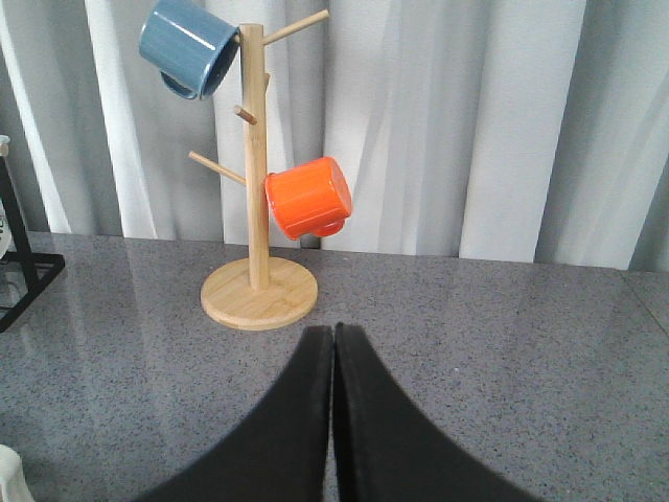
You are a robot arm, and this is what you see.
In this picture, how far from the camera is pixel (240,209)? Tell me briefly.
68.2cm or so.
Depth of pixel (305,297) from the viewer? Tell me briefly.
Around 57.3cm.
Give the 3D distance separating pixel (509,449) and pixel (305,297). Tell me briefly.
Approximately 25.3cm.
